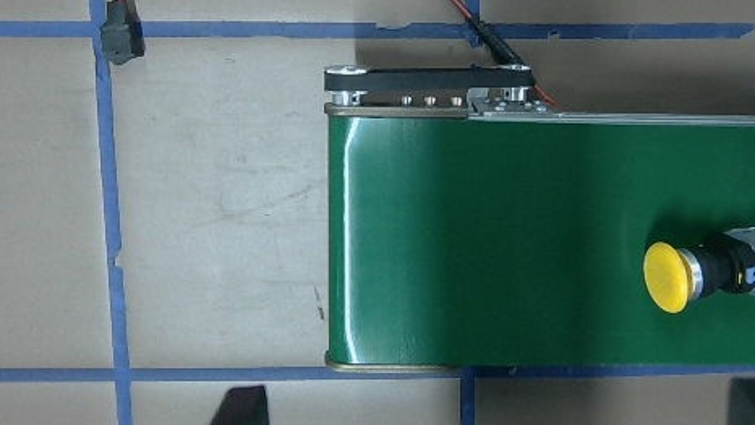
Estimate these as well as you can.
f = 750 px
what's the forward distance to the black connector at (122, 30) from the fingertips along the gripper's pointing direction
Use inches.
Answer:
12.4
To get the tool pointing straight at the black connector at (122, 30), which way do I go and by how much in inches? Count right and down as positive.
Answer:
[-8.2, -3.3]
